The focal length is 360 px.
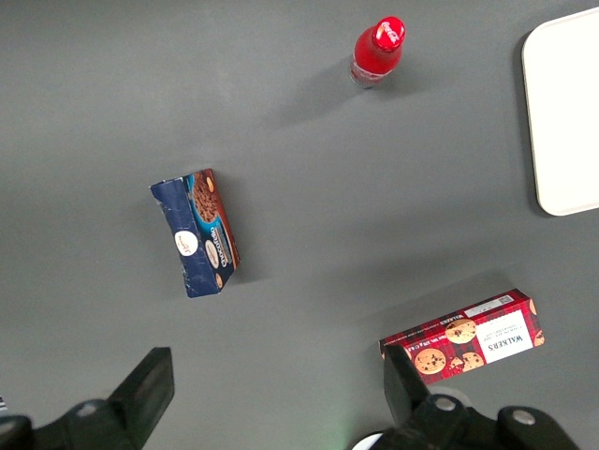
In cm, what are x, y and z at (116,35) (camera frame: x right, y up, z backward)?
(-24.3, 25.5, -47.2)

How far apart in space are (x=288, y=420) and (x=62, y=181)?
515 mm

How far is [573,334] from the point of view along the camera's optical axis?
557mm

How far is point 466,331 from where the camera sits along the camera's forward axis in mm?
514

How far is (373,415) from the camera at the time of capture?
60.2 centimetres

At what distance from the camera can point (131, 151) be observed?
0.505 meters

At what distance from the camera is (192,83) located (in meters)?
0.482

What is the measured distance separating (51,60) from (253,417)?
2.008ft

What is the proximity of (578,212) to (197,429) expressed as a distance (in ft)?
2.264

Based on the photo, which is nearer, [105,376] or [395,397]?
[395,397]

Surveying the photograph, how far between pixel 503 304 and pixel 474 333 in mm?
61

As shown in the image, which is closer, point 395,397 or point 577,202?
point 395,397

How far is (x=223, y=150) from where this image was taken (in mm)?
502

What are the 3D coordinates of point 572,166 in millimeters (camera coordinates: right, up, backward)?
(370, 87, -494)

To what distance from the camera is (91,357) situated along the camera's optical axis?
58.7 cm

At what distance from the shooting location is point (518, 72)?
0.468m

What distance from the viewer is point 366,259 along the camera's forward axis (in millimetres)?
541

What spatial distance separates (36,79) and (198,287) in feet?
1.207

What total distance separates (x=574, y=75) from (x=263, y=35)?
0.403 metres

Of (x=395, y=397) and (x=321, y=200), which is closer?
(x=395, y=397)

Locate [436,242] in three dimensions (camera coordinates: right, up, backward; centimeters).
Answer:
(19.8, -1.8, -53.3)
